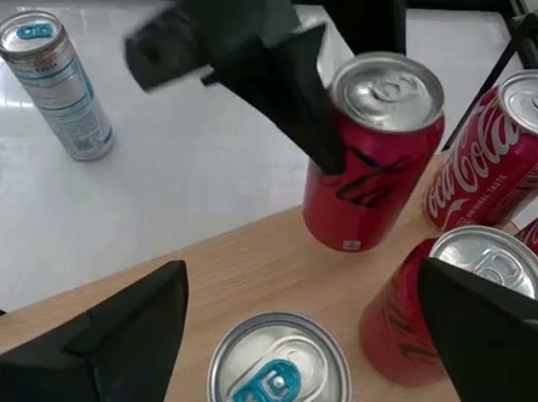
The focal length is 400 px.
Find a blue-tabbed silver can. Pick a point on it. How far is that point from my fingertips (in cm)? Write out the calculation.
Where the fingertips would meet: pixel (303, 284), depth ≈ 10.9 cm
Blue-tabbed silver can: pixel (32, 41), depth ≈ 30.0 cm
Forward = object depth − fingertip depth = 30.0 − 10.9 = 19.1 cm
Right of the fingertips ≈ -18.9 cm
Down from the fingertips ≈ -15.3 cm
Distance = √(forward² + right² + down²) = √(19.1² + (-18.9)² + (-15.3)²) = 30.9 cm
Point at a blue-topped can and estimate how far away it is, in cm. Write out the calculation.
Position in the image: (279, 374)
Edge pixels: (209, 373), (348, 373)
Apparent size = 348 − 209 = 139 px
True size ≈ 5.0 cm
Distance = focal length × true size / apparent size = 400 × 5.0 / 139 = 14.4 cm
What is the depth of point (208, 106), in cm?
45.0
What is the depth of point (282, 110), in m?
0.174
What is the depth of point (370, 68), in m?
0.191
